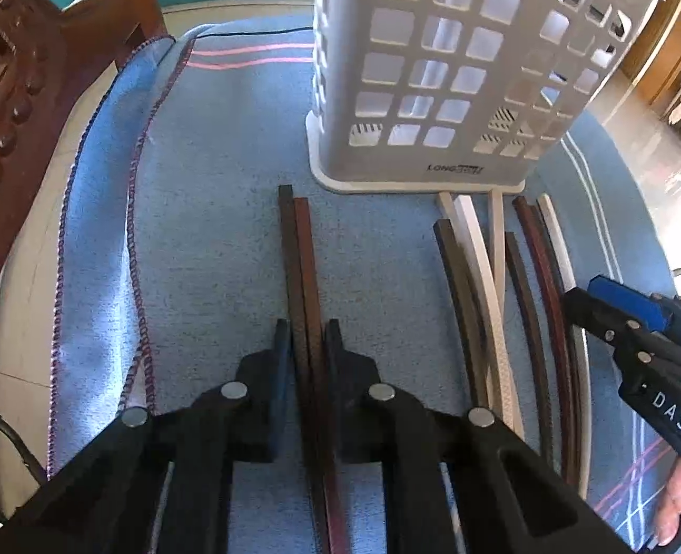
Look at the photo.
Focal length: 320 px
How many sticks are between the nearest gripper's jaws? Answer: There are two sticks between the jaws.
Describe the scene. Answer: A black two-jawed gripper reaches over a surface covered with blue cloth, with two dark sticks between its jaws. More dark and pale sticks lie to the right, below a pale plastic basket with square holes. Part of another gripper and some fingertips show at the right edge, and carved dark wood is at the upper left.
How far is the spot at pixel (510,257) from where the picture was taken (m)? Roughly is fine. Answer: 0.15
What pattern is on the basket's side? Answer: Rows of square cut-out holes
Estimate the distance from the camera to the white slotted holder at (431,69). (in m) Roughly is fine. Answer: 0.09
